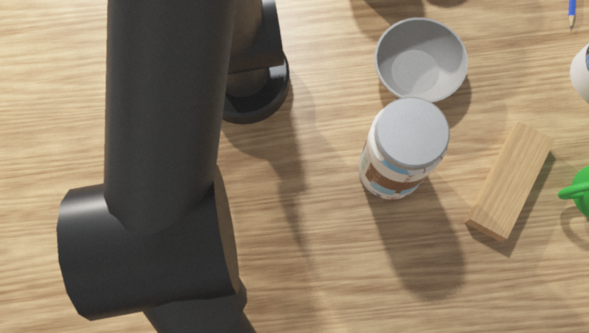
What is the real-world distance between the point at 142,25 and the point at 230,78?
1.131ft

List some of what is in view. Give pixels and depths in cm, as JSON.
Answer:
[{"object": "bowl", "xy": [421, 60], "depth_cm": 71.4}, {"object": "block", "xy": [509, 182], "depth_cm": 65.0}, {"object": "jar", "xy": [403, 147], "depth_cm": 53.5}]

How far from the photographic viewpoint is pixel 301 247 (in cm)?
65.8

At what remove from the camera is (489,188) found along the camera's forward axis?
648 millimetres

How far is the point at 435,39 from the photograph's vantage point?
0.706 meters

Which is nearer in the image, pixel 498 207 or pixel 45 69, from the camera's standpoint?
pixel 498 207

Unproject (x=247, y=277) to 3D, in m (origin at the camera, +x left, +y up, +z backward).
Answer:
(0.055, -0.131, -0.650)

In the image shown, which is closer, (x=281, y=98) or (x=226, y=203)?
(x=226, y=203)

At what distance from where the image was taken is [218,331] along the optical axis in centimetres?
37.0

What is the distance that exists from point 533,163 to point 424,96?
0.153 metres

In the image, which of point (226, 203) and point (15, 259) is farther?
point (15, 259)

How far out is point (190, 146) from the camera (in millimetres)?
312

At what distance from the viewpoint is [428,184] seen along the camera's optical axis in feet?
2.217

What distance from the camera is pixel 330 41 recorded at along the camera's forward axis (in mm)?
727

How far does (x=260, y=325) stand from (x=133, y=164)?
0.377 meters

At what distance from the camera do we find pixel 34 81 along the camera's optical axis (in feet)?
2.353

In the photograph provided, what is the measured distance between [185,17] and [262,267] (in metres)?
0.424

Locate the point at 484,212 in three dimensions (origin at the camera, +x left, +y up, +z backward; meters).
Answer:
(-0.221, -0.054, -0.641)
